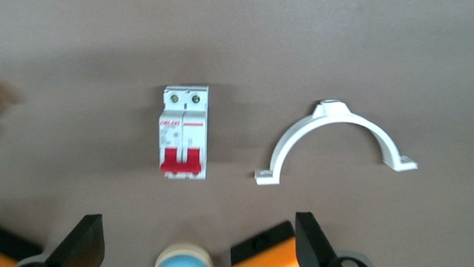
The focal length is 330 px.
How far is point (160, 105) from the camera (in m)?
0.317
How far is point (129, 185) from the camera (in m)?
0.334
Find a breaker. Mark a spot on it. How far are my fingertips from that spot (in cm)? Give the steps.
Where the fingertips would meet: pixel (199, 219), depth ≈ 16.4 cm
Breaker: pixel (183, 117), depth ≈ 25.9 cm
Ahead = object depth − fingertip depth = 25.9 − 16.4 = 9.5 cm
Right of the fingertips ≈ -1.8 cm
Down from the fingertips ≈ -4.6 cm
Distance = √(ahead² + right² + down²) = √(9.5² + (-1.8)² + (-4.6)²) = 10.7 cm
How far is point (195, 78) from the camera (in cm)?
31.2
